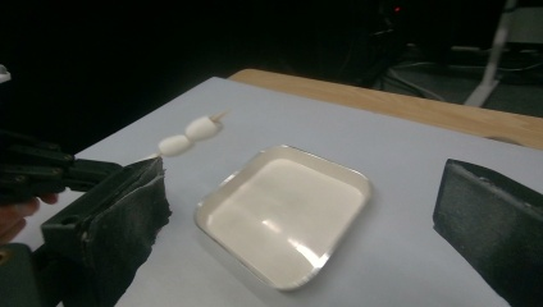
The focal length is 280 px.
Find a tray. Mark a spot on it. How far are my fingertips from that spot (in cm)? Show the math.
Where the fingertips would meet: at (293, 169), depth ~ 11.2 cm
Tray: at (278, 214), depth ~ 29.8 cm
Ahead = object depth - fingertip depth = 29.8 - 11.2 = 18.6 cm
Right of the fingertips ~ -0.1 cm
Down from the fingertips ~ 5.9 cm
Total distance = sqrt(ahead**2 + right**2 + down**2) = sqrt(18.6**2 + (-0.1)**2 + 5.9**2) = 19.5 cm
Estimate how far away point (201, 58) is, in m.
1.129
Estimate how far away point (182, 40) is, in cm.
105.4
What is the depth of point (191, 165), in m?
0.402
